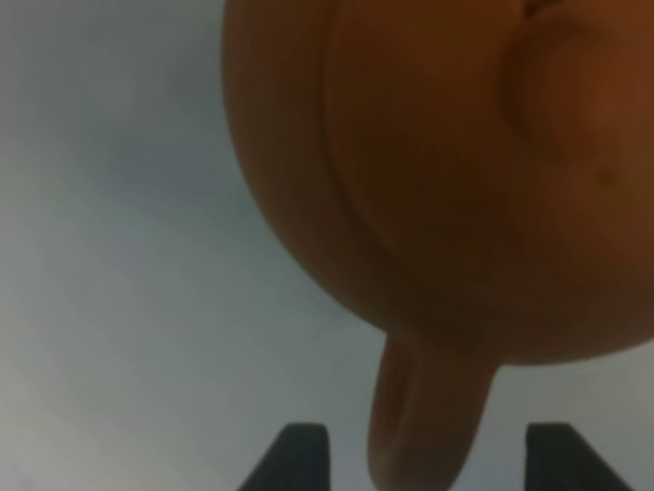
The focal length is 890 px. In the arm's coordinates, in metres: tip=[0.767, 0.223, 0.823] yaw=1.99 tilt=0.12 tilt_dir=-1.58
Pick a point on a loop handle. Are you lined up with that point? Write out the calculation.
Loop handle: pixel (418, 434)
Where the gripper would land: (440, 422)
Offset right in the picture ≈ -0.003 m
Offset up in the picture ≈ -0.002 m
Picture right, in the arm's axes = (cos(yaw), sin(yaw)) = (cos(1.99), sin(1.99)) = (-0.407, 0.913)
Picture up, in the arm's axes = (-sin(yaw), cos(yaw)) = (-0.913, -0.407)
Move = offset right × picture right + offset up × picture up = -0.003 × (-0.407, 0.913) + (-0.002) × (-0.913, -0.407) = (0.003, -0.002) m
Target = tip + move = (0.767, 0.223) + (0.003, -0.002) = (0.770, 0.221) m
Distance to move = √(0.003² + (-0.002)²) = 0.004 m
Lined up (within 0.02 m)? 0.004 < 0.02, so yes
